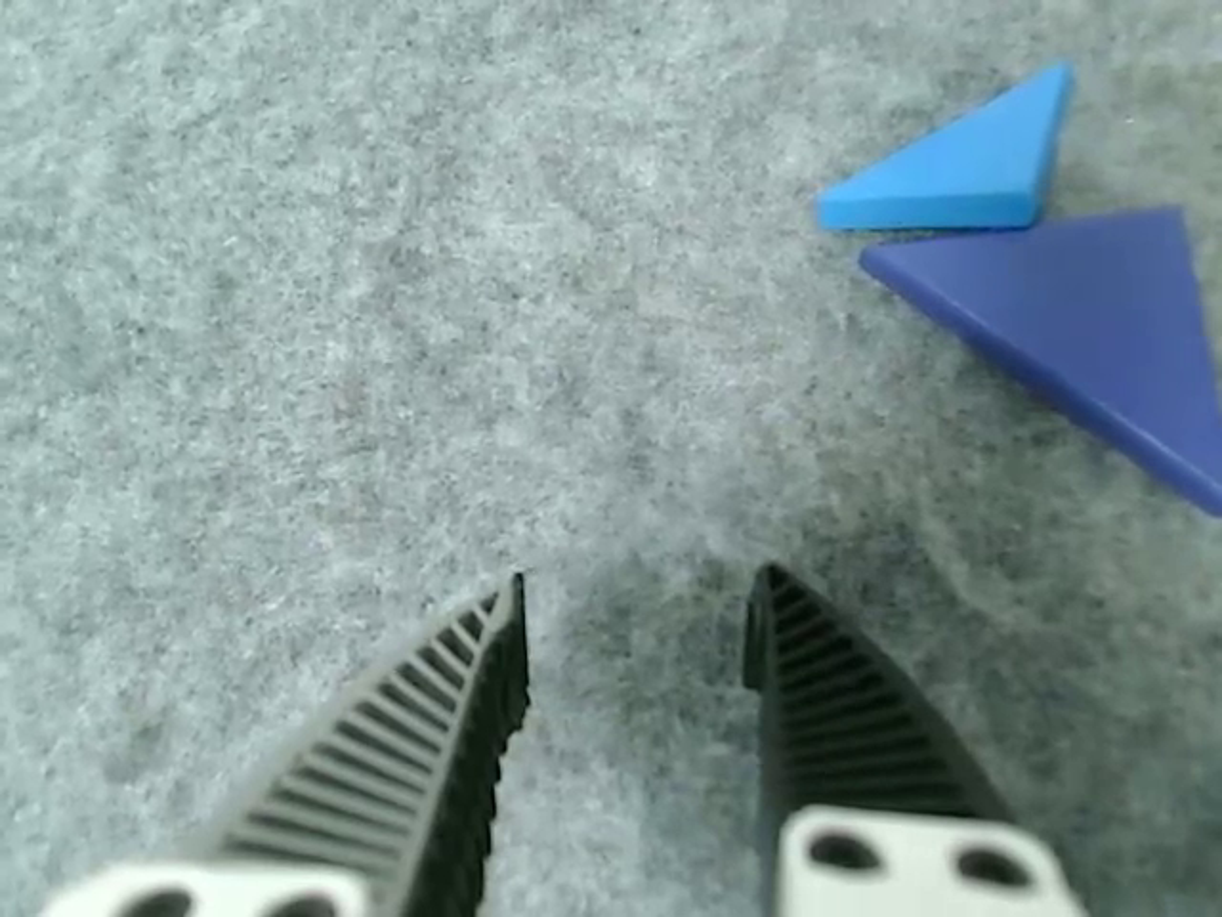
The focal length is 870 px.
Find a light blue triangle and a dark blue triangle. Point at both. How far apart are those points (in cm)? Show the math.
Light blue triangle: pixel (967, 163), depth ≈ 14.0 cm
Dark blue triangle: pixel (1096, 314), depth ≈ 13.4 cm
Difference across the image ≈ 3.1 cm
Depth difference = 14.0 − 13.4 = 0.6 cm
Straight-line distance = √(difference across the image² + depth difference²) = √(3.1² + 0.6²) = 3.2 cm
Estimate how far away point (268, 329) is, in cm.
16.7
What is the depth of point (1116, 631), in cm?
14.1
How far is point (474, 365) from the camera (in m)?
0.161
